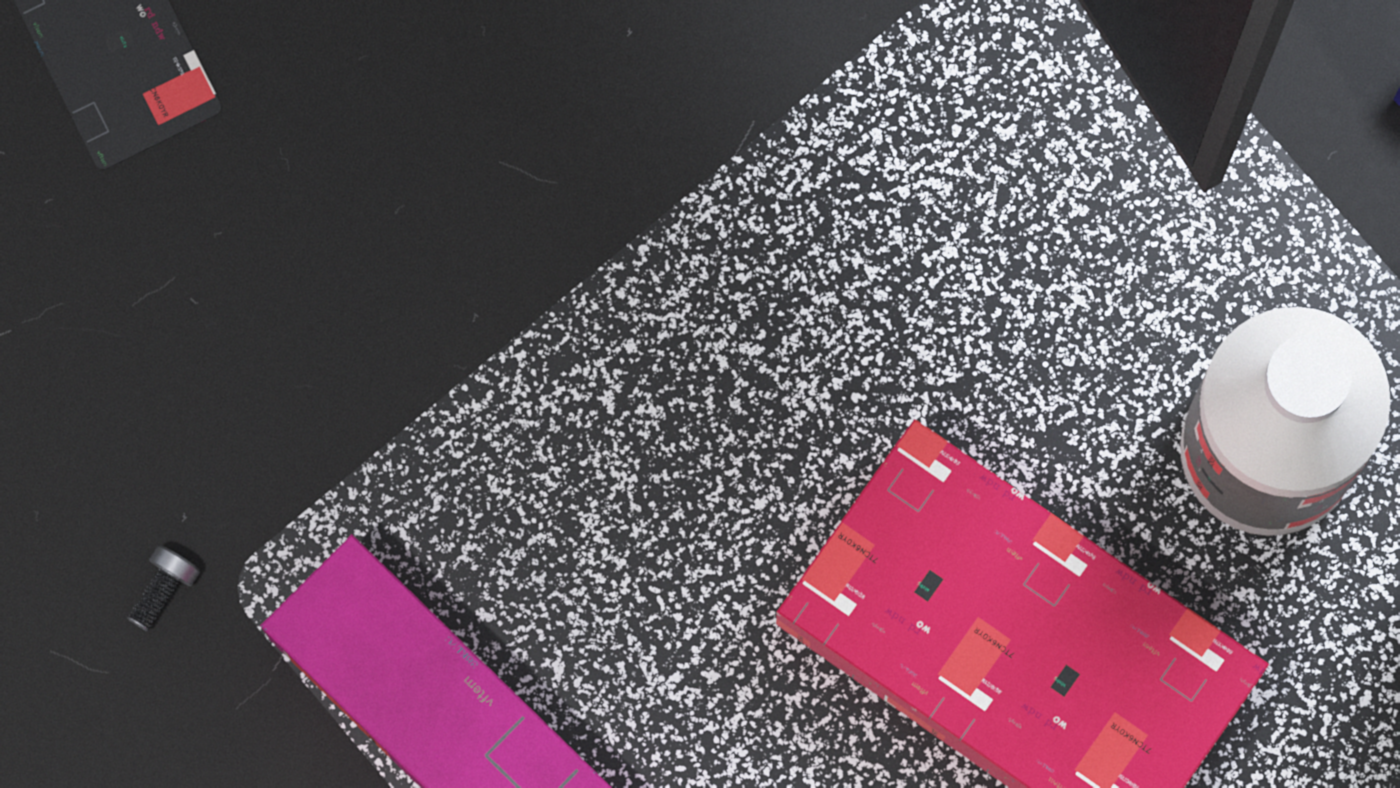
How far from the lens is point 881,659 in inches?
79.25

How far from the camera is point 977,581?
2.018 meters

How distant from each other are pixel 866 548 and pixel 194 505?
0.856 ft

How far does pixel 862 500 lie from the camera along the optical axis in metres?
2.024

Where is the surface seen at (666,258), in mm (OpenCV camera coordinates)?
(-13, -52, 2078)

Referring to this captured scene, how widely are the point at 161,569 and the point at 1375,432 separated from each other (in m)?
0.464

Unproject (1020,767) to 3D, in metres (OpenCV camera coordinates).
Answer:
(0.120, 0.140, 2.005)

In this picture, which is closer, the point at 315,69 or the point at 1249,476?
the point at 1249,476

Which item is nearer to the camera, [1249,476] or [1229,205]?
[1249,476]

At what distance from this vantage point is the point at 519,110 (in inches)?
82.27

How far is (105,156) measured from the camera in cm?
208.7

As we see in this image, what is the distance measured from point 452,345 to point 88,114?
170mm

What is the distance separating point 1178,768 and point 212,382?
0.400m

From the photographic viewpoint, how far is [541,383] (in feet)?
6.791

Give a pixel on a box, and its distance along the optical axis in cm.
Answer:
(1014, 631), 201.4 cm

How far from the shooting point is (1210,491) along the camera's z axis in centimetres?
202.6

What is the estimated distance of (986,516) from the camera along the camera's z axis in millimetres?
2022
